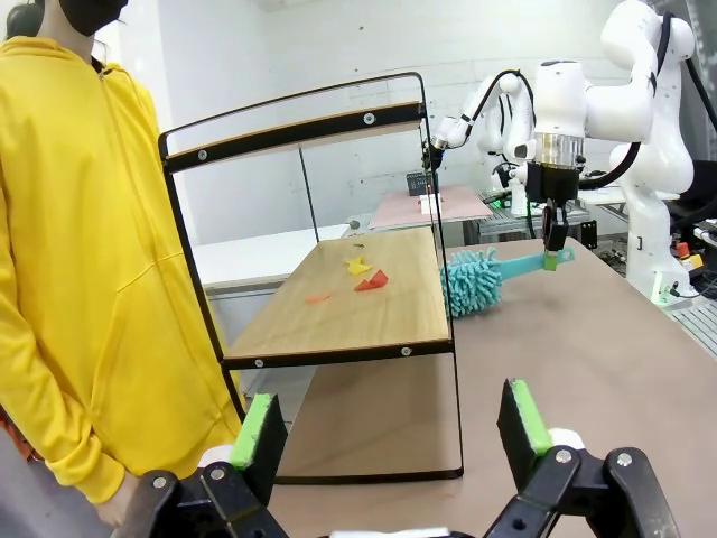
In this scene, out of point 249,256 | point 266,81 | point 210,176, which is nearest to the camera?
point 249,256

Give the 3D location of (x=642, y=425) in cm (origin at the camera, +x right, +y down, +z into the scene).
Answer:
(31.8, 16.8, 35.4)

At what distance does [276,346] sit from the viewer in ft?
1.144

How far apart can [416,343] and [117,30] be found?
2250 mm

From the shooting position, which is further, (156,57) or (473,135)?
(473,135)

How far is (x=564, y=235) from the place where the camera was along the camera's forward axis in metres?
0.595

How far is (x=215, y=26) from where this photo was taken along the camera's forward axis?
2.172 m

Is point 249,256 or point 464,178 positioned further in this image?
point 464,178

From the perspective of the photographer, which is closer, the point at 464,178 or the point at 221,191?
the point at 221,191

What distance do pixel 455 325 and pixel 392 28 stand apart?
3347 mm

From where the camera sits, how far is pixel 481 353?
1.882 feet

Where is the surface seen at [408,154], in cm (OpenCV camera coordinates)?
(44.4, -108.6, 351.6)

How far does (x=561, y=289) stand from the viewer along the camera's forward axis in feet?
2.369

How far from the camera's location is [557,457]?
87 millimetres

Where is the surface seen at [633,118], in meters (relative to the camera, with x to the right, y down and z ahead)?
(0.429, -0.245, 0.497)

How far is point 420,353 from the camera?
31.7 centimetres

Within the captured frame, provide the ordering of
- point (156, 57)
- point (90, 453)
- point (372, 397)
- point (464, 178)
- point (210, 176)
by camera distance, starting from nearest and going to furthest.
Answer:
1. point (90, 453)
2. point (372, 397)
3. point (156, 57)
4. point (210, 176)
5. point (464, 178)

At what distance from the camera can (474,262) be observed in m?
0.705

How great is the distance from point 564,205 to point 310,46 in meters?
3.343

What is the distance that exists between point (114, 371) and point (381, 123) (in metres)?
0.442

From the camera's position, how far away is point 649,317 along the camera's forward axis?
0.554 m

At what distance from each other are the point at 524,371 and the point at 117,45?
2264 mm

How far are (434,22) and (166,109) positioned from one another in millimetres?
2544
